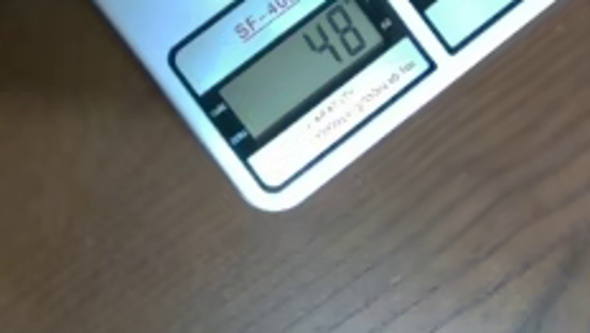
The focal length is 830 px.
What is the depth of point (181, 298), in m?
0.262
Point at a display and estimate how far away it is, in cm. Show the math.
Position in the image: (334, 39)
Edges: (237, 113), (367, 16)
Size in the image = √((367 − 237)² + (113 − 16)²) = 162 px
Actual size ≈ 5.1 cm
Depth = focal length × actual size / size in the image = 830 × 5.1 / 162 = 26.1 cm
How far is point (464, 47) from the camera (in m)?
0.264
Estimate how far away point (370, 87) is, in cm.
25.9
